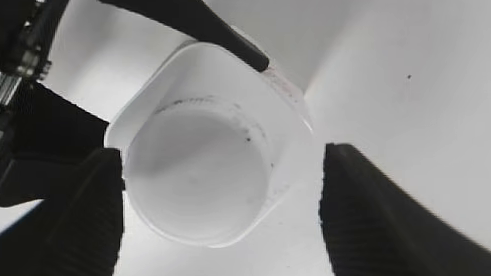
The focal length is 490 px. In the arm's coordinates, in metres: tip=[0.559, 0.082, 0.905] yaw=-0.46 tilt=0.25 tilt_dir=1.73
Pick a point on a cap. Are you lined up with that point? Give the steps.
Cap: pixel (195, 172)
Where the gripper would land: (227, 168)
Gap right in the image ≈ -0.008 m
Gap up in the image ≈ -0.002 m
Image right, in the arm's axes = (cos(yaw), sin(yaw)) = (cos(-0.46), sin(-0.46)) = (0.896, -0.444)
Image up, in the arm's axes = (-sin(yaw), cos(yaw)) = (0.444, 0.896)
Move = gap right × image right + gap up × image up = -0.008 × (0.896, -0.444) + (-0.002) × (0.444, 0.896) = (-0.008, 0.002) m
New position = tip + move = (0.559, 0.082) + (-0.008, 0.002) = (0.551, 0.084) m
Distance to move = √((-0.008)² + 0.002²) = 0.008 m
Lined up (within 0.02 m)? 0.008 < 0.02, so yes
